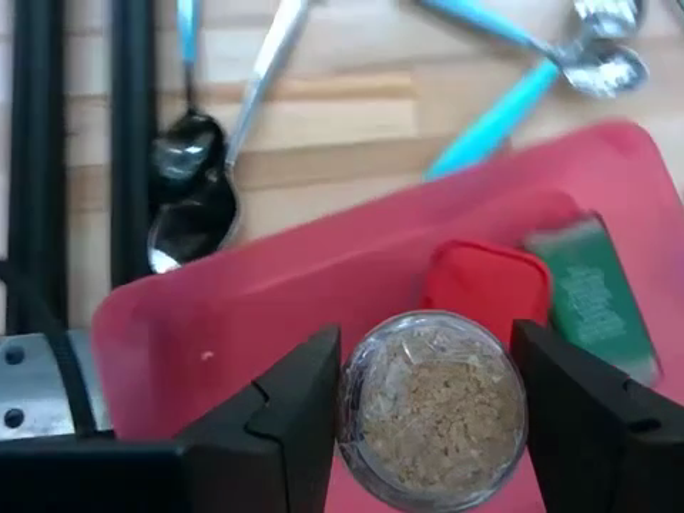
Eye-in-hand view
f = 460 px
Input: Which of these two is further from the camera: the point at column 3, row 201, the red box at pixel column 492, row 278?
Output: the point at column 3, row 201
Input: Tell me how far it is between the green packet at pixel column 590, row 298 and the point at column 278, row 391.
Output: approx. 180 millimetres
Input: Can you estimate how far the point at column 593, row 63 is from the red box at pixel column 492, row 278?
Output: approx. 170 millimetres
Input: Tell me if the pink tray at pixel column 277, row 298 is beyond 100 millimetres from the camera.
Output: yes
